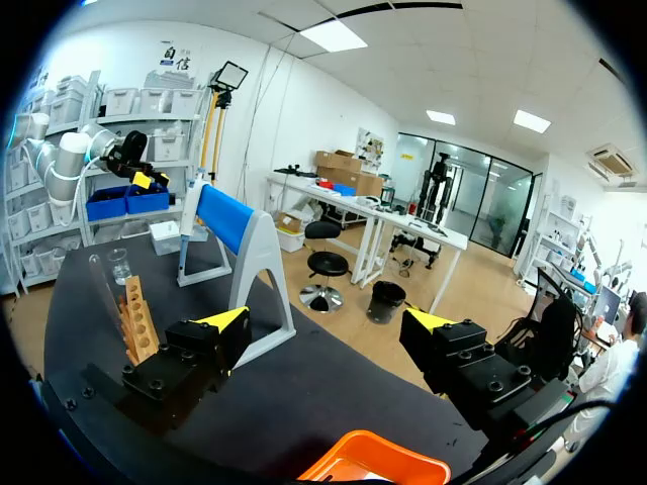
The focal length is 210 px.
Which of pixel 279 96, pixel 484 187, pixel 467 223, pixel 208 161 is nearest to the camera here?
pixel 208 161

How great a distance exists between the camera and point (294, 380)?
30.6cm

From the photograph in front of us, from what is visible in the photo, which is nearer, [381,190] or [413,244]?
[413,244]

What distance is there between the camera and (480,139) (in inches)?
152.58

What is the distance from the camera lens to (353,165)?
3.801 metres

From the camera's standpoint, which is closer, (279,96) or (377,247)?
(377,247)

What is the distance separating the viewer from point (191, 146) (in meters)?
1.743

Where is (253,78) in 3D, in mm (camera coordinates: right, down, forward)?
(-947, -2003, 2036)

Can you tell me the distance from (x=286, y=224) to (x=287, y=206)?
1.039 m

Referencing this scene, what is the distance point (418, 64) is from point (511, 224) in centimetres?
438.3

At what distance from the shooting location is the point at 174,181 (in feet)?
6.204

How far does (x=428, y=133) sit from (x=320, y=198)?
4.615 meters

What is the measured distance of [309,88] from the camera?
2.753 m

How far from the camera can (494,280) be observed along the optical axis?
8.542 ft

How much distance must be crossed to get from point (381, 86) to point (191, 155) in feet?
10.481

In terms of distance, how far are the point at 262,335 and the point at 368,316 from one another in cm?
140.4

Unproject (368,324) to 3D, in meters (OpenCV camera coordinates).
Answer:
(0.316, 0.692, 1.545)

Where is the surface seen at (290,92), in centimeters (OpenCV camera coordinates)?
(-54.2, -209.1, 256.1)

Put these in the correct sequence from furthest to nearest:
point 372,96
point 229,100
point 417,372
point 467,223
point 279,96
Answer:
point 467,223, point 372,96, point 279,96, point 229,100, point 417,372

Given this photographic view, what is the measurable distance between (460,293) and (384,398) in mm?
2442

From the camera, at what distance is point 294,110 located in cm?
275.5

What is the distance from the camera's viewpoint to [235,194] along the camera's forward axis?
8.500 feet

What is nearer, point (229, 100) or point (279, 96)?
point (229, 100)
